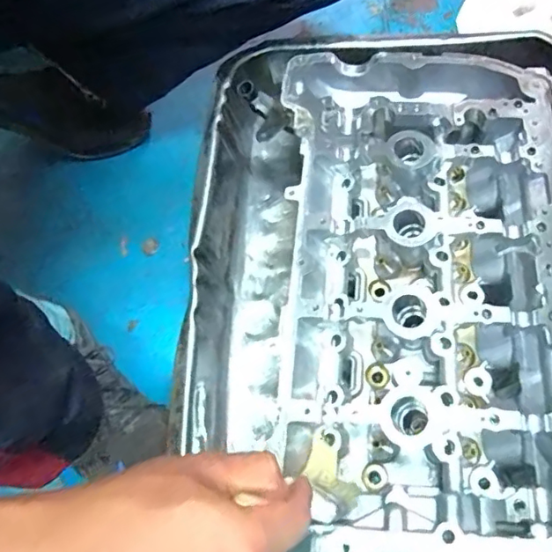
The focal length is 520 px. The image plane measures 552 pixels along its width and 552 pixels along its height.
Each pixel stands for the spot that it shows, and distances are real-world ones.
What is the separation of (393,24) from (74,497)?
2.411 feet

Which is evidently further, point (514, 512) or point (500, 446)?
point (500, 446)

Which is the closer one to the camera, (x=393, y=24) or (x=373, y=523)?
(x=373, y=523)

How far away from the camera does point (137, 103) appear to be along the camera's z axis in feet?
2.253

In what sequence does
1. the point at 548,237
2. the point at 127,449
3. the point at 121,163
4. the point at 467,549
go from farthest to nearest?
the point at 121,163, the point at 127,449, the point at 548,237, the point at 467,549

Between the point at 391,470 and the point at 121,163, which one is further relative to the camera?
the point at 121,163

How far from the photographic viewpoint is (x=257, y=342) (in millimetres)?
587

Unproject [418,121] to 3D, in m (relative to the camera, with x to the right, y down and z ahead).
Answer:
(0.149, -0.163, 0.521)

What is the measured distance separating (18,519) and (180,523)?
0.071 m

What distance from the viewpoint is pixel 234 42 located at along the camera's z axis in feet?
2.014

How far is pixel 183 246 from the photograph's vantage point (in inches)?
26.08

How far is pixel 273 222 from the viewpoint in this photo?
0.642 meters

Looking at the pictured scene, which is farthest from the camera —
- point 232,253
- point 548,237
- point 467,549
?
point 232,253

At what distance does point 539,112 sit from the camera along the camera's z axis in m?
0.492

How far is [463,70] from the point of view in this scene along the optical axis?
0.538 m

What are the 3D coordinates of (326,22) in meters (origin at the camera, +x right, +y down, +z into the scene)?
(0.077, -0.393, 0.771)

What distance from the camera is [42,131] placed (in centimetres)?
70.3

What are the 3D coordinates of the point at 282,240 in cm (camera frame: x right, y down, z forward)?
(0.9, -4.4, 63.4)

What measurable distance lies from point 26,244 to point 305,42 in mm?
408

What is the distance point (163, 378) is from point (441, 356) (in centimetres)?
30.6

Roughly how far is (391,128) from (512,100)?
0.426 ft

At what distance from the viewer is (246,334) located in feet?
1.932

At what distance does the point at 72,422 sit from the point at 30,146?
1.426 feet
